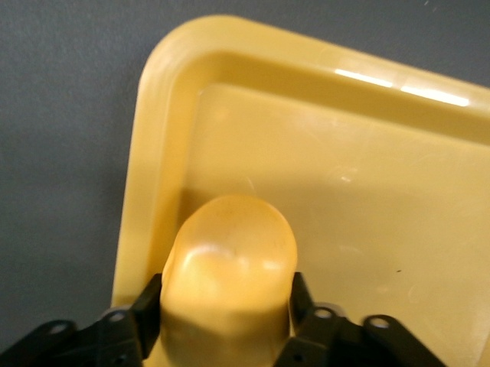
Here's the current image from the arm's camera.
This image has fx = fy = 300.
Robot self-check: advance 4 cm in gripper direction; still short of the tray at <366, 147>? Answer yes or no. No
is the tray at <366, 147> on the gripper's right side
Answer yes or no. Yes
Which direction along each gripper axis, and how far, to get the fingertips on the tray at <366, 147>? Right by 8.0 cm, up by 8.4 cm, forward by 1.7 cm
